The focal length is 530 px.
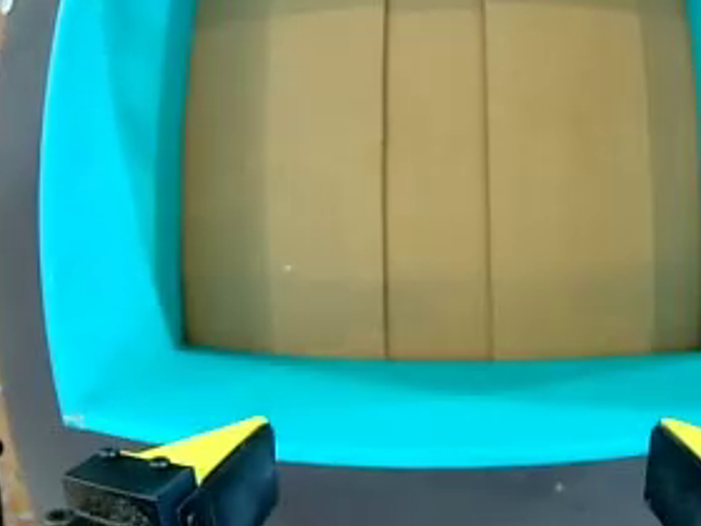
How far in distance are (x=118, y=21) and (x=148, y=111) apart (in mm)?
63

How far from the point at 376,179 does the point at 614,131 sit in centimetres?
15.6

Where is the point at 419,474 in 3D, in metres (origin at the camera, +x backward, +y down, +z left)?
(-0.346, 0.147, -0.042)

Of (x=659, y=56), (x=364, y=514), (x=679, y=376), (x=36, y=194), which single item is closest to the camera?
(x=679, y=376)

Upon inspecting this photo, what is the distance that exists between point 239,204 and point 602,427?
0.260 meters

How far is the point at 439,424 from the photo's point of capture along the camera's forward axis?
230 mm

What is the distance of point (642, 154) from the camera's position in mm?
295

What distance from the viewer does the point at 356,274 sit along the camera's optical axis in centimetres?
33.8

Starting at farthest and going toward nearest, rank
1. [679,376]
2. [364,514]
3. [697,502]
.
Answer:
[364,514] > [679,376] > [697,502]

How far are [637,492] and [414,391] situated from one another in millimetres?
196

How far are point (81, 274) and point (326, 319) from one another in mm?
158

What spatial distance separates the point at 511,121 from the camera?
1.020 feet

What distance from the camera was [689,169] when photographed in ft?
0.948

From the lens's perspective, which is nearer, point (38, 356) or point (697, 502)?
point (697, 502)

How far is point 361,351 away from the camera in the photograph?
1.118 feet

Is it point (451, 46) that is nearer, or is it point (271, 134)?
point (451, 46)

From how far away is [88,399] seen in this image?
0.827 feet

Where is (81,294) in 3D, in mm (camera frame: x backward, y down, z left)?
(-257, 18, 145)

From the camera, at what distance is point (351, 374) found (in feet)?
1.032

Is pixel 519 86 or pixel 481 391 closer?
pixel 481 391

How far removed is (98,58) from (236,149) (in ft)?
0.387

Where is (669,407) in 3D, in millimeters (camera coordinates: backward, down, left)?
(-214, 73, -149)

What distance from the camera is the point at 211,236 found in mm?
358
